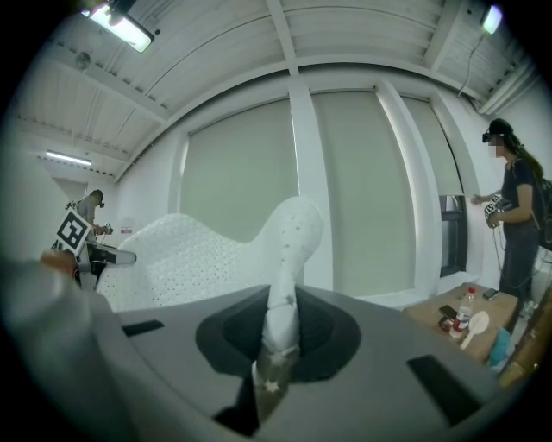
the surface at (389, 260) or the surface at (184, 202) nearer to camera the surface at (389, 260)
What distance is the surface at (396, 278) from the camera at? 84.9 cm
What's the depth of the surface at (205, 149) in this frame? 142.9 cm
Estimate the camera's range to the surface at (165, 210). 134.1 cm
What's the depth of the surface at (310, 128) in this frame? 97.3 cm
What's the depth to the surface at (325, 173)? 91.7 cm
